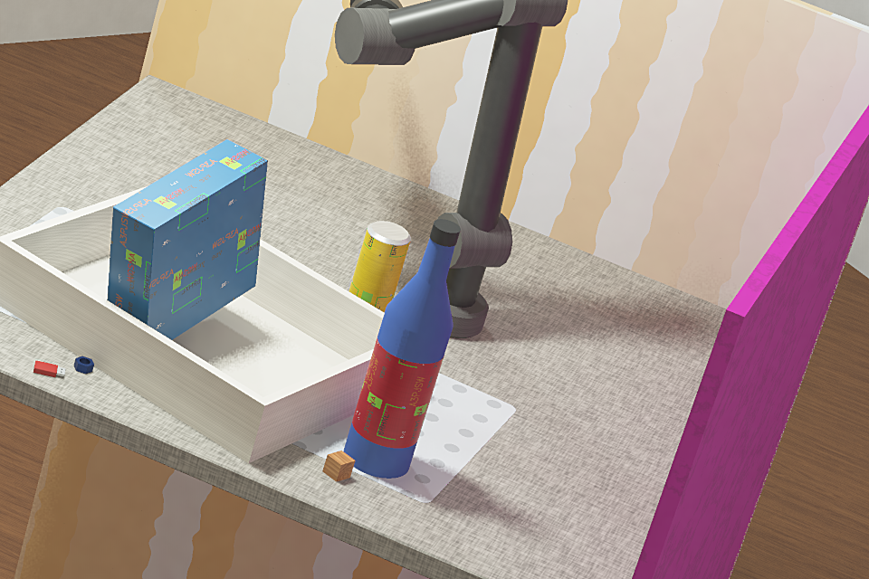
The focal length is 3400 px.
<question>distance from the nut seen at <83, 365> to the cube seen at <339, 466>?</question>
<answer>approx. 0.31 metres</answer>
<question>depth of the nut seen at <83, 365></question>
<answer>approx. 3.77 metres</answer>
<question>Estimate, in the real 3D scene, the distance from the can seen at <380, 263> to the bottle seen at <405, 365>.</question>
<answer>approx. 0.31 metres</answer>
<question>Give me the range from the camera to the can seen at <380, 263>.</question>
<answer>approx. 3.98 metres</answer>
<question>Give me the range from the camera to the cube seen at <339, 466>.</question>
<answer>approx. 3.71 metres</answer>
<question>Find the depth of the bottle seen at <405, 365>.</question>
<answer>approx. 3.69 metres</answer>
